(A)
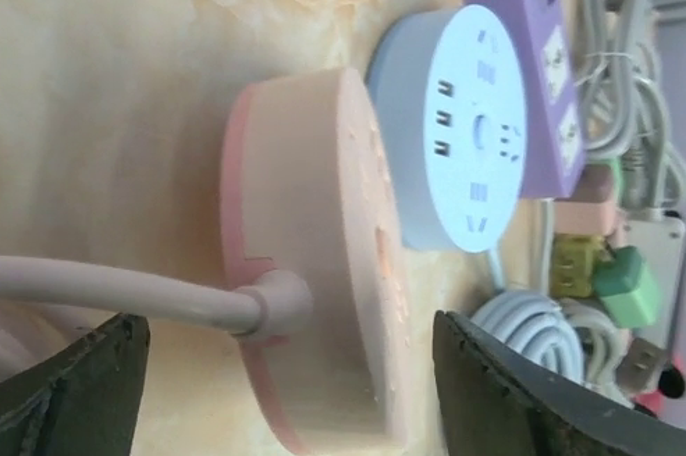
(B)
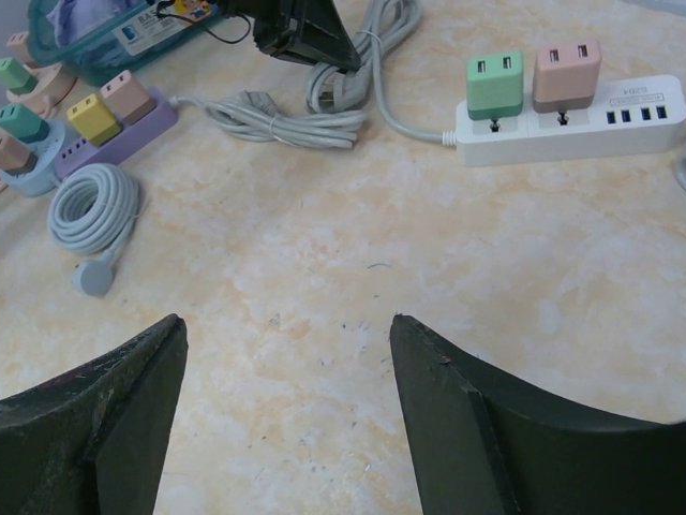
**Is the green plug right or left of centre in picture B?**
right

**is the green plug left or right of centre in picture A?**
right

